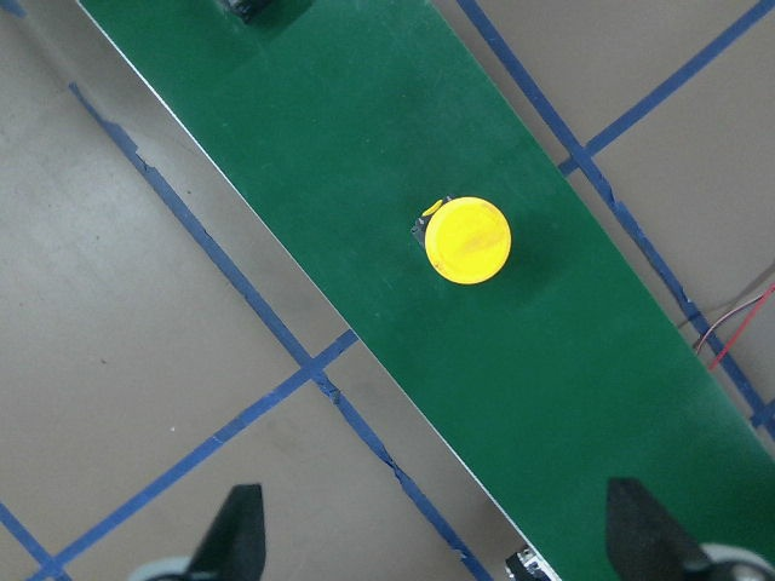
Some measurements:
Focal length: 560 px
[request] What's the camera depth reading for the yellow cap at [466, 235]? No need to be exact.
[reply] 278 mm.
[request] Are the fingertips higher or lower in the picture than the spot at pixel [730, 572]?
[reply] Higher.
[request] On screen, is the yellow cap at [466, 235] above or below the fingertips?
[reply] Above.
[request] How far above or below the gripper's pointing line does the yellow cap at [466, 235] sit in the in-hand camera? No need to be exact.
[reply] Up by 71 mm.
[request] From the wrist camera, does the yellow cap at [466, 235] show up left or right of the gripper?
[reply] Right.
